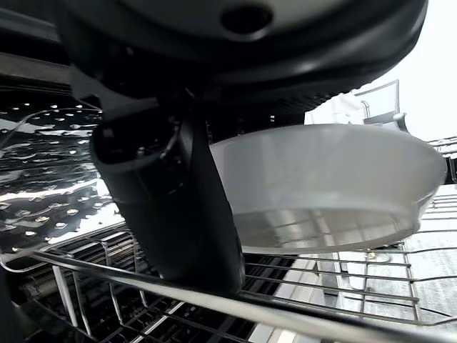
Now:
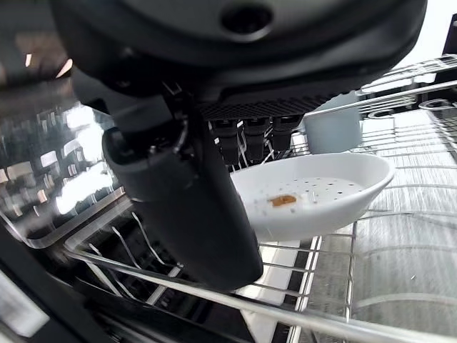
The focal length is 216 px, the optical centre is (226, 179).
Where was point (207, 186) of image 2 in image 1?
on the gripper
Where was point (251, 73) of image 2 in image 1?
on the gripper
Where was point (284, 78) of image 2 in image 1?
on the gripper
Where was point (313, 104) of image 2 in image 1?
on the gripper
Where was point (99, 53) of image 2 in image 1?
on the gripper
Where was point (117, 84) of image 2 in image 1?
on the gripper
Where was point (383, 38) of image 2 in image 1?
on the gripper
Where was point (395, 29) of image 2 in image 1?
on the gripper
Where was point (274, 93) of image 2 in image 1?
on the gripper
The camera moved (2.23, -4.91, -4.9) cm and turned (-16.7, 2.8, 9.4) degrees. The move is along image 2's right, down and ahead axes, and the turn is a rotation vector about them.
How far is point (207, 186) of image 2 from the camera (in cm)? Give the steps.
In image 1: it moves with the camera, so can't triangulate
Estimated depth: about 6.9 cm
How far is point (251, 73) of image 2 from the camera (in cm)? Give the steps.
In image 1: it moves with the camera, so can't triangulate
Estimated depth: about 5.0 cm
